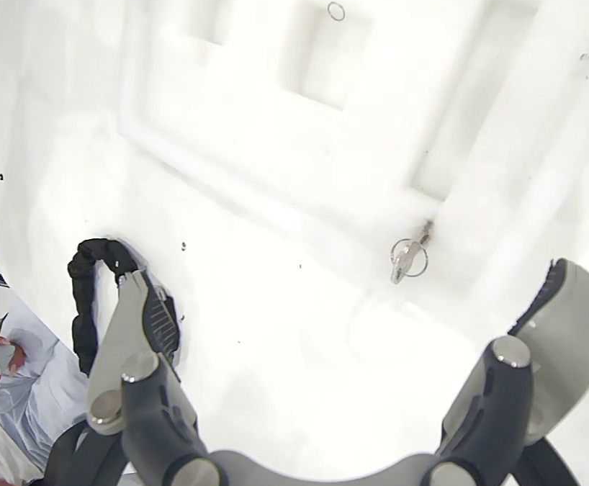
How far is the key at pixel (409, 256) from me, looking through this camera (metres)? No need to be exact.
0.18
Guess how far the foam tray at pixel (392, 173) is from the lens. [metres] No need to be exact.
0.18
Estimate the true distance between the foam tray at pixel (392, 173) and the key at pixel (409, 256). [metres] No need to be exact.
0.05
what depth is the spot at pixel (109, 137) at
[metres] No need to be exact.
0.37
